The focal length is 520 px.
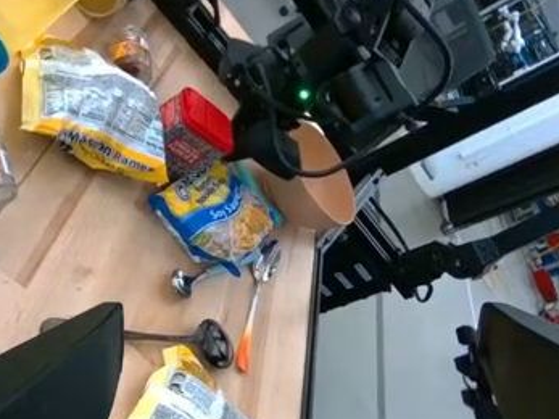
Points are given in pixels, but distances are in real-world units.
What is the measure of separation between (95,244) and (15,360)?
0.359m

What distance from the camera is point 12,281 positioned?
0.342 metres

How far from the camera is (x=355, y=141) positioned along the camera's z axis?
0.514 m

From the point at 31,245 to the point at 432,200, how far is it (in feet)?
13.011

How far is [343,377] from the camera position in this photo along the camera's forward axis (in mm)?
2210

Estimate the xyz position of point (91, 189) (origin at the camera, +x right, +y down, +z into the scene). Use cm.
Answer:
(-16.0, -1.7, 43.7)

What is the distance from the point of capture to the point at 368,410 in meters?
2.257

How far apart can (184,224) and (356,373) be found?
2.013m

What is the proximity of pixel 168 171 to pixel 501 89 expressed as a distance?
457 millimetres

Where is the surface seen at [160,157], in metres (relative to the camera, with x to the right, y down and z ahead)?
(-0.106, -0.046, 0.459)

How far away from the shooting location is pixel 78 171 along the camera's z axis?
1.421 feet

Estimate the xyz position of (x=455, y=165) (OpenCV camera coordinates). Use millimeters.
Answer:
(1298, -325, 3948)

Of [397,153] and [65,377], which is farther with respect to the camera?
[397,153]

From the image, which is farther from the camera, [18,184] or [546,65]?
[546,65]

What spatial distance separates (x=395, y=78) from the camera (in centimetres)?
49.1

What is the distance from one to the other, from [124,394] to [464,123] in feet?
1.864

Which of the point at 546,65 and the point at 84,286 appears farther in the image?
the point at 546,65

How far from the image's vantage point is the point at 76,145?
16.21 inches

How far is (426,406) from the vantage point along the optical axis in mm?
2723

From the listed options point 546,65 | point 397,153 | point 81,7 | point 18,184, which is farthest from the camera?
point 397,153

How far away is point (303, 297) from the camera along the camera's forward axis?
2.139 feet

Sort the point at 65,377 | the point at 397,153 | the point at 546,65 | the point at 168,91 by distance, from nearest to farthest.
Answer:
the point at 65,377, the point at 168,91, the point at 546,65, the point at 397,153

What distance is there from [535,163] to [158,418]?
13.009 ft
